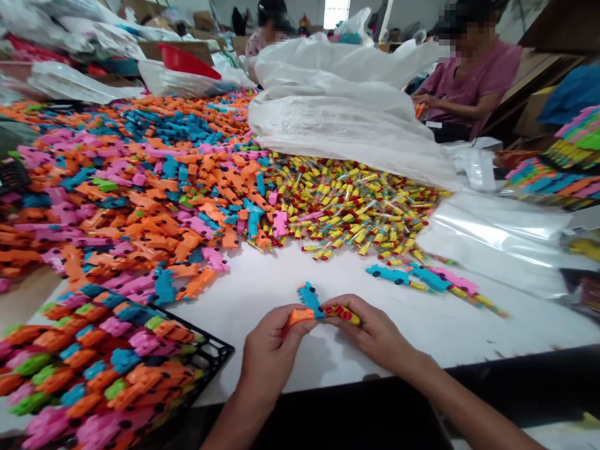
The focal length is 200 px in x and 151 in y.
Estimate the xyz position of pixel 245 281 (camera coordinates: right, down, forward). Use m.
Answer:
(-0.104, 0.142, 0.379)

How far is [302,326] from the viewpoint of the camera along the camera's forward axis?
0.244 meters

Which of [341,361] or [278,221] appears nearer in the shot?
[341,361]

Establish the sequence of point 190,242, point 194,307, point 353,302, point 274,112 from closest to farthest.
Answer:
point 353,302 < point 194,307 < point 190,242 < point 274,112

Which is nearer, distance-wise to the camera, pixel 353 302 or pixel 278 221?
pixel 353 302

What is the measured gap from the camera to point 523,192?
0.502m

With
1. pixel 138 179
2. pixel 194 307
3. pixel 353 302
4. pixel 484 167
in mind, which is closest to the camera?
pixel 353 302

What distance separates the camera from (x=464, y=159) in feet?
2.324

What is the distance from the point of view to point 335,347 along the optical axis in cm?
28.8

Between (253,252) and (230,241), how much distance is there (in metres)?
0.057

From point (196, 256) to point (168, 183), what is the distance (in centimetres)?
21.6

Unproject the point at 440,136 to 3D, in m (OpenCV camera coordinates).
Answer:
(0.584, -0.488, 0.818)

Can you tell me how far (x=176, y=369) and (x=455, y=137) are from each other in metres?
1.201

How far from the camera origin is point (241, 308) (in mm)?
336

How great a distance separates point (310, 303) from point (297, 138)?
45.7cm

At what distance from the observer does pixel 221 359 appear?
0.279 metres

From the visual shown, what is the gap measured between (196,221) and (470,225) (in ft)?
1.963

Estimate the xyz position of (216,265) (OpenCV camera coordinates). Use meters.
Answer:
(-0.162, 0.104, 0.386)

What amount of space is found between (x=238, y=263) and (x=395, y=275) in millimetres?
309

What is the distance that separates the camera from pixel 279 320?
0.241 m

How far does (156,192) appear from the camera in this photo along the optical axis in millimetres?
441

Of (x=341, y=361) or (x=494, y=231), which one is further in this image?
(x=494, y=231)

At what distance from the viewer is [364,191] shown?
448 millimetres
